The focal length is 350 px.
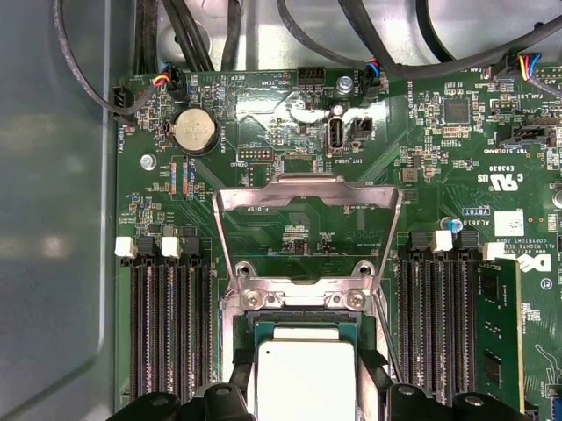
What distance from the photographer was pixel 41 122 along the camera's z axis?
123 mm

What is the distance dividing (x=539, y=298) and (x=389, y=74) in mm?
124

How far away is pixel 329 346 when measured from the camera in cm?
14.7

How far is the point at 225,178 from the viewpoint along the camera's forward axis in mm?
166

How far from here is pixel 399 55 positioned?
0.178 metres

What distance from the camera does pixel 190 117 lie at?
16.2 cm

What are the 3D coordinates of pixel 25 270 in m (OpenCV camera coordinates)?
(-0.085, 0.018, 0.115)

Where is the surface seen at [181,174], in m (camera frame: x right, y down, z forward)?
(-0.047, -0.020, 0.167)

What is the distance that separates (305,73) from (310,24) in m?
0.038

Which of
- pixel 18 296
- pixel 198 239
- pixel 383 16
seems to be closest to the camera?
pixel 18 296

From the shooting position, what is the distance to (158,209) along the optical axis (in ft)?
0.546

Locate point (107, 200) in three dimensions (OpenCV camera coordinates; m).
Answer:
(-0.082, -0.007, 0.164)

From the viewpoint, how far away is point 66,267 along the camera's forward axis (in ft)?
0.446

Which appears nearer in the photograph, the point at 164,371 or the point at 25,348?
the point at 25,348

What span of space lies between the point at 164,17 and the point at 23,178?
0.122 m

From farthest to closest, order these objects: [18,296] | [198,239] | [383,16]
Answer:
1. [383,16]
2. [198,239]
3. [18,296]

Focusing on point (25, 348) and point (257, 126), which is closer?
point (25, 348)

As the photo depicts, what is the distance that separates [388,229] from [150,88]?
12.3 cm

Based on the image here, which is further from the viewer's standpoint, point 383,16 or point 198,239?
point 383,16

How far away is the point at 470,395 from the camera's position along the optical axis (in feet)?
0.338

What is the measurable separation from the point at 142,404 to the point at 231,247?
0.078m

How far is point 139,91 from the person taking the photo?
169mm

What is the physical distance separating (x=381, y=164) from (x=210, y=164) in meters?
0.081
